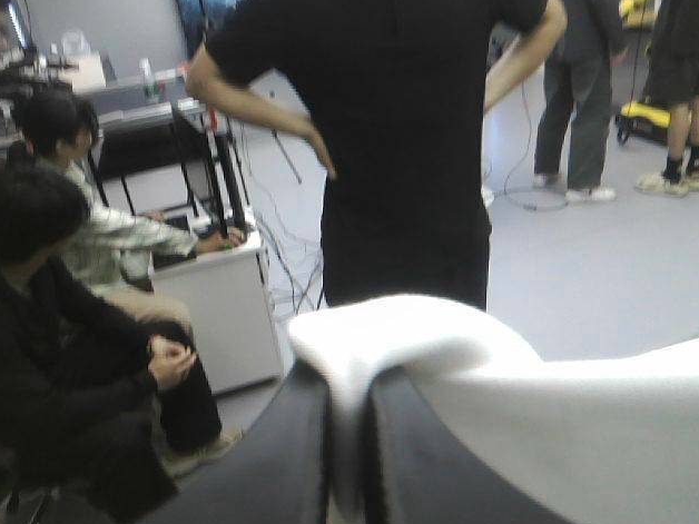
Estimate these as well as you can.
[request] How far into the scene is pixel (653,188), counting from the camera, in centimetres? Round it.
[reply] Approximately 305 cm.
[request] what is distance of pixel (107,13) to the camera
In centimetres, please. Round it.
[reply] Approximately 322 cm.
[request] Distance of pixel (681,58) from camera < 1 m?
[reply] No.
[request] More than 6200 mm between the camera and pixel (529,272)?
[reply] No.
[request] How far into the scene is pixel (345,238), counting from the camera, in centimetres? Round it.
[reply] Approximately 102 cm.
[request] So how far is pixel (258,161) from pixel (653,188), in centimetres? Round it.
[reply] Approximately 253 cm.
